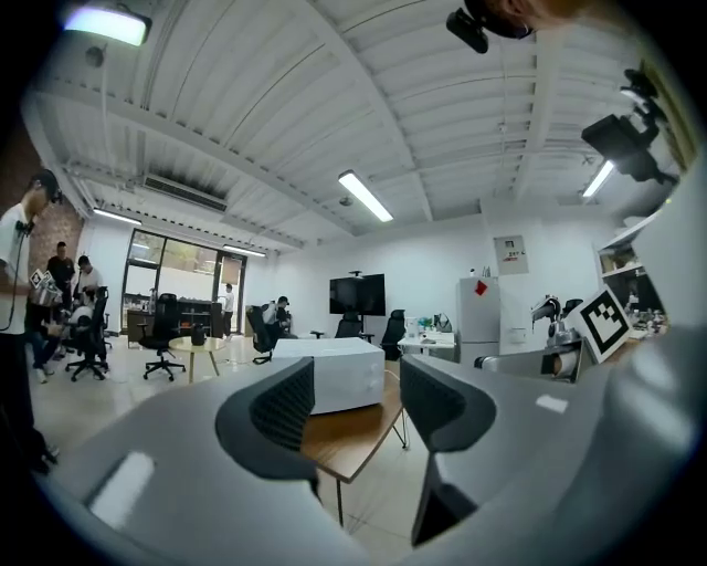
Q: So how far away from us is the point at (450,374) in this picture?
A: About 2.4 inches.
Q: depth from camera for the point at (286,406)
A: About 2.5 inches.
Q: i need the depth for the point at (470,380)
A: About 2.1 inches.
